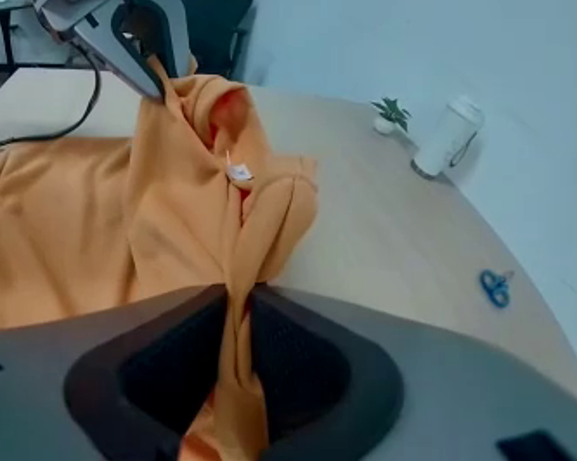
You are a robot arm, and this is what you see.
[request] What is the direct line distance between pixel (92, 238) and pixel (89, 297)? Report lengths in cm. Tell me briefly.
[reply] In the real scene, pixel (92, 238) and pixel (89, 297) are separated by 6.8cm, point to point.
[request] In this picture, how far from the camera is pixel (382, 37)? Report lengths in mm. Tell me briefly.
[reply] Pixel (382, 37) sits 689mm from the camera.
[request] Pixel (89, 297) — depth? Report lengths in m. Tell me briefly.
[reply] The range from the camera to pixel (89, 297) is 0.190m.
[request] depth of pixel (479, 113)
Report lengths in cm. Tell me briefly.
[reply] In this image, the depth of pixel (479, 113) is roughly 45.3cm.
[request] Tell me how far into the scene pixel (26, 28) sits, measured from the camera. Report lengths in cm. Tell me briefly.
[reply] Along the camera's viewing axis, pixel (26, 28) is 93.1cm out.
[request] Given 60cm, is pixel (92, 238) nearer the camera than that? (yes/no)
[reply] Yes.
